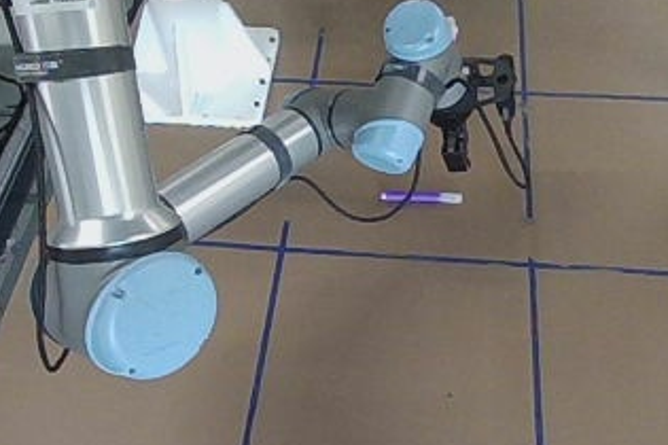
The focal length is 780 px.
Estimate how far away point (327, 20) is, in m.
1.58
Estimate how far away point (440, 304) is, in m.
1.19
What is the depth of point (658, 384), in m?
1.12
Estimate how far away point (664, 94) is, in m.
1.47
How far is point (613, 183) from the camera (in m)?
1.34
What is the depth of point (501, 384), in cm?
111.8
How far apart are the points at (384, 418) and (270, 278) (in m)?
0.30
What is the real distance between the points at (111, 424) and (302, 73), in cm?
75.9
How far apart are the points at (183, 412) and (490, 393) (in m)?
0.43
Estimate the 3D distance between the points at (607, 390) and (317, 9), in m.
0.98
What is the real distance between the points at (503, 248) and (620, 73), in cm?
49.8
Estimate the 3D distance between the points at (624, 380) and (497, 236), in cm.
30.6
